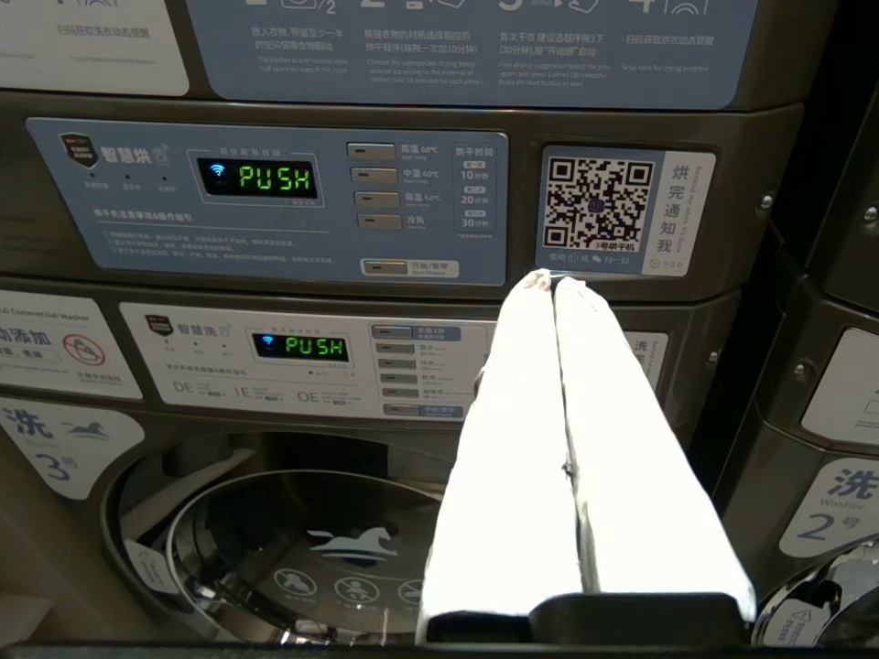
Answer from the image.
- Could you tell me the width of the QR-code sticker in metres?
= 0.062
- What's the distance to the QR-code sticker from the camera position in metres?
= 0.358
